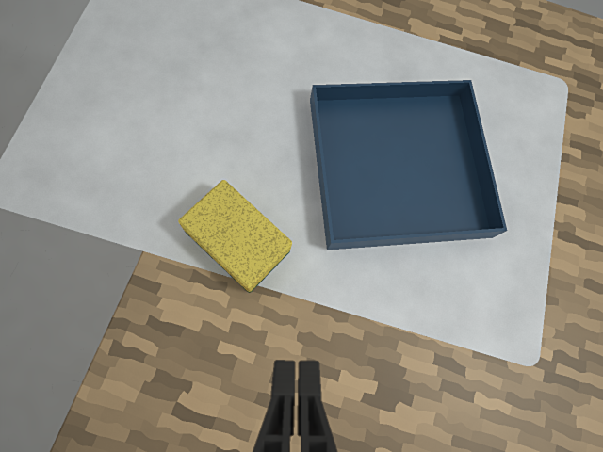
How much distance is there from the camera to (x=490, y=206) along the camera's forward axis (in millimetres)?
411

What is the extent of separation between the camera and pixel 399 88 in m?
0.432

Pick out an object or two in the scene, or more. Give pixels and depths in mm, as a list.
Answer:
- sponge (236, 235): 361 mm
- tray (403, 164): 427 mm

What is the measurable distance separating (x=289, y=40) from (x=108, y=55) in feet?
0.631

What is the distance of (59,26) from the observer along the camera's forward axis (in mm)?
1223

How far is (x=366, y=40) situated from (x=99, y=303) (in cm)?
87.7

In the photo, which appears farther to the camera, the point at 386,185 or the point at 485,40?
the point at 485,40

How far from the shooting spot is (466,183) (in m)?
0.427

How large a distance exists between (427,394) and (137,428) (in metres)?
0.248

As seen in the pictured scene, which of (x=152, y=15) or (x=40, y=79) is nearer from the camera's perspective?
(x=152, y=15)

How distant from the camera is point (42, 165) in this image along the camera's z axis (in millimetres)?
398

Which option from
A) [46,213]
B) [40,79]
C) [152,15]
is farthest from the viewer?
[40,79]

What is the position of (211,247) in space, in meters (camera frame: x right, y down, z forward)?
(-0.077, 0.018, 0.356)

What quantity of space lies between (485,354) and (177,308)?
283mm

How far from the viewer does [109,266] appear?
1.039 m

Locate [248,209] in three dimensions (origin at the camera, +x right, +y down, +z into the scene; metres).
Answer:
(-0.047, -0.015, 0.368)

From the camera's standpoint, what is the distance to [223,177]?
41.0cm

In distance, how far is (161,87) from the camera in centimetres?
43.3
